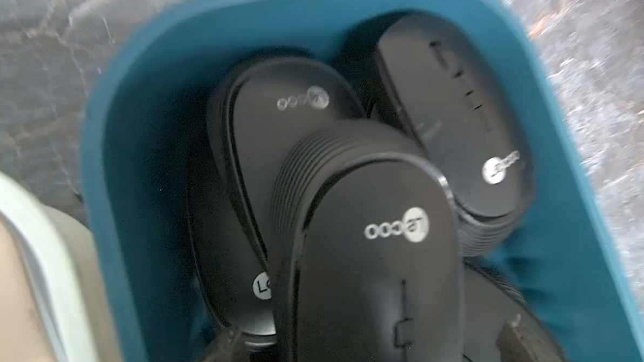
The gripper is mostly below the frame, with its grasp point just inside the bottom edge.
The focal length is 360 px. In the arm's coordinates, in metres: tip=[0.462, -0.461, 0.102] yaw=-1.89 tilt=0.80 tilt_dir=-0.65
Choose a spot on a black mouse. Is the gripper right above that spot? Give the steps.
Black mouse: at (374, 265)
Going straight down, the gripper lands at: (375, 352)
Gap right in the image ~ -0.004 m
Gap up in the image ~ 0.021 m
Image right, in the arm's axes = (cos(yaw), sin(yaw)) = (cos(-1.89), sin(-1.89)) = (-0.314, -0.949)
Image up, in the arm's axes = (-sin(yaw), cos(yaw)) = (0.949, -0.314)
Move = gap right * image right + gap up * image up = -0.004 * (-0.314, -0.949) + 0.021 * (0.949, -0.314) = (0.021, -0.003) m
Target = tip + move = (0.462, -0.461) + (0.021, -0.003) = (0.483, -0.464) m
Distance to move = sqrt(0.021**2 + (-0.003)**2) = 0.021 m
Lined up (within 0.02 m)? 0.021 >= 0.02, so no
